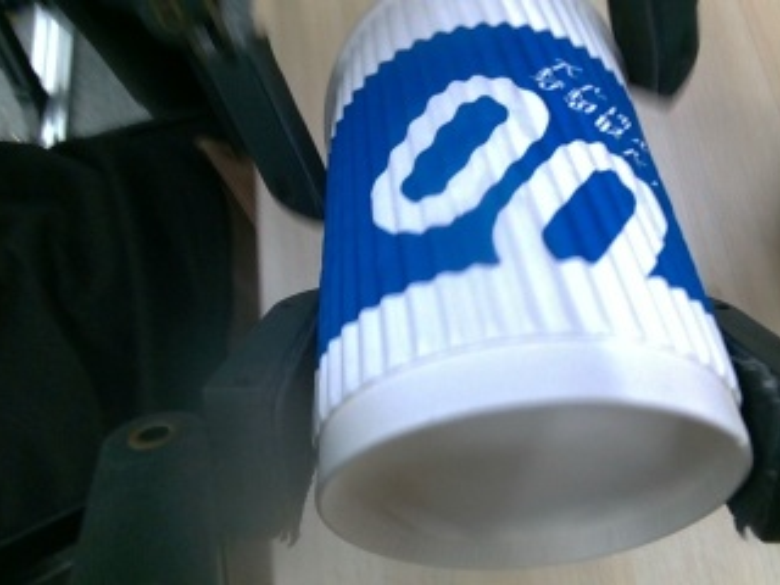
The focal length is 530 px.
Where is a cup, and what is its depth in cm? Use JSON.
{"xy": [508, 266], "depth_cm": 5.8}
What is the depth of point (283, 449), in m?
0.07
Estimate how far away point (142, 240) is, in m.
0.26
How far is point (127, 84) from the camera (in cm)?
40.9
